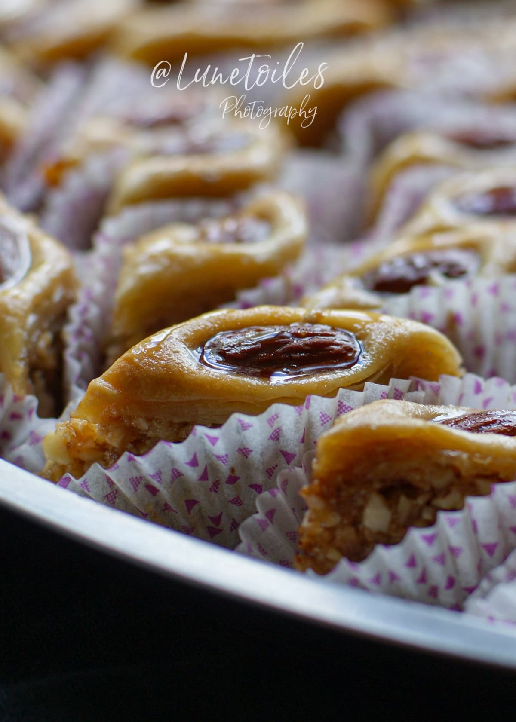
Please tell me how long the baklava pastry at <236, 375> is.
around 56 mm
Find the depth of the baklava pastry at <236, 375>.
About 152 mm from the camera.
